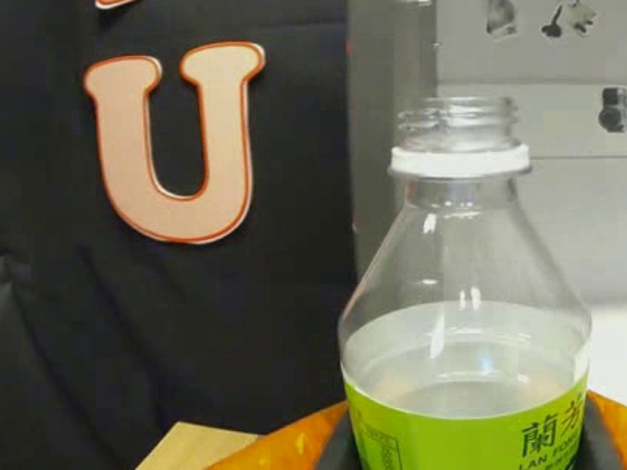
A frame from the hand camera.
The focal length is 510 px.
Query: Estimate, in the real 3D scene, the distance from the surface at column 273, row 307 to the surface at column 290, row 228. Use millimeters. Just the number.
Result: 140
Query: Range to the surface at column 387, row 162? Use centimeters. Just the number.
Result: 18.7
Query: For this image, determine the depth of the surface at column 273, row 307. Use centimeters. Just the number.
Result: 72.7
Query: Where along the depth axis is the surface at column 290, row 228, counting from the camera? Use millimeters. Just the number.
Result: 685
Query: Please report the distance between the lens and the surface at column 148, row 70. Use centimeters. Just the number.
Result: 68.8
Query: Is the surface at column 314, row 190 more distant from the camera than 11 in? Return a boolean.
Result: True
